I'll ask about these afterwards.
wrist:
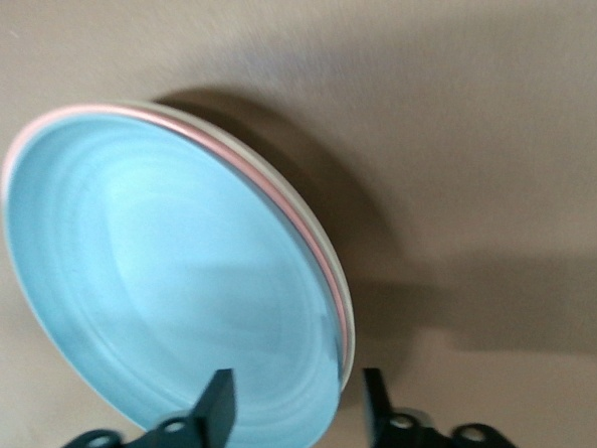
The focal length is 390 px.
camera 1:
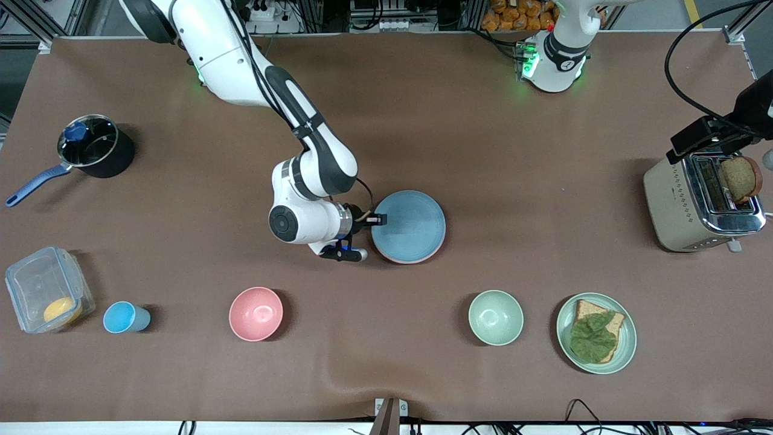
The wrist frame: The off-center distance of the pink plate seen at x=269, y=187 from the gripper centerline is 1 centimeter to the left.
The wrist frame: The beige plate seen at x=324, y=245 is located 6 centimeters from the end effector's fingertips.
